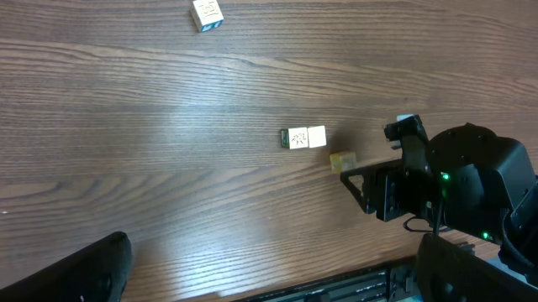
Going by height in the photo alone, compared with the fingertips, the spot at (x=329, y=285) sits lower.
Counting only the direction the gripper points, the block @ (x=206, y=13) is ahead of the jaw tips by 30.6 cm.
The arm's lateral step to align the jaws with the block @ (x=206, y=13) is 7.9 cm to the left.
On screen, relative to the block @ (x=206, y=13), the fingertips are lower.
